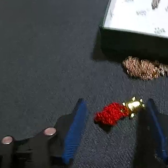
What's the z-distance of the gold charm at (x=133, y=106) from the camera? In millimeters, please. 121
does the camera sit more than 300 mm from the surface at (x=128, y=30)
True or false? false
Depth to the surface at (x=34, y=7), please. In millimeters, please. 233
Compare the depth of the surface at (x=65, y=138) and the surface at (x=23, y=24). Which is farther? surface at (x=23, y=24)
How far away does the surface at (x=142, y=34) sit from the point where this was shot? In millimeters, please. 123
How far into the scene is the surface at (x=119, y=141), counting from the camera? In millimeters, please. 112
